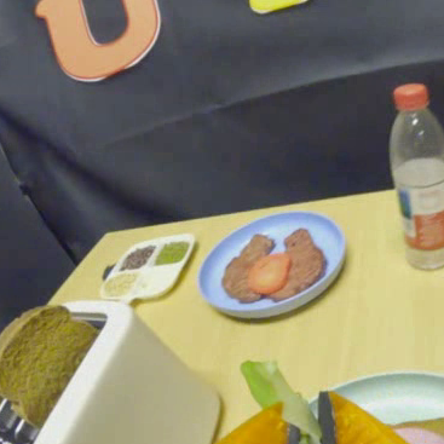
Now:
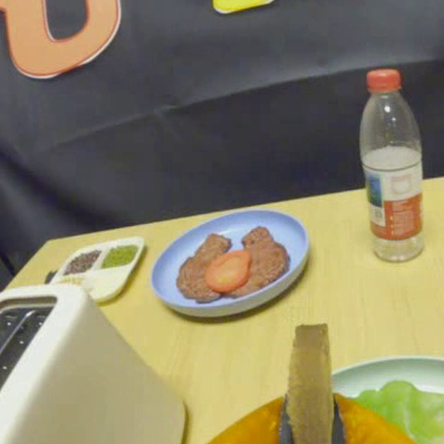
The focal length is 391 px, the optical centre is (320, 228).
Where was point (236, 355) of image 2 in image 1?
[270, 354]
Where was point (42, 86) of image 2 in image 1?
[91, 88]
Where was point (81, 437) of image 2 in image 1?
[122, 433]
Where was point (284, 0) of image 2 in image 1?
out of view
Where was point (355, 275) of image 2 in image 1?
[387, 281]
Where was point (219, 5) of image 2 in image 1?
[256, 5]
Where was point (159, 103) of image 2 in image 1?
[205, 103]
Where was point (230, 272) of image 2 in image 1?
[270, 275]
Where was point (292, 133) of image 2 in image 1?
[338, 131]
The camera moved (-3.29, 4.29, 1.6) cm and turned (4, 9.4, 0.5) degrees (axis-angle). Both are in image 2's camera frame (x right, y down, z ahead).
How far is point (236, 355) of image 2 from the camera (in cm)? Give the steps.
Match in image 1: (270, 354)
Lens distortion: too large to triangulate
Depth ≈ 34.9 cm
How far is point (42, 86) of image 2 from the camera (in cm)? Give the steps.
Match in image 1: (91, 88)
Lens distortion: too large to triangulate
Depth ≈ 60.4 cm
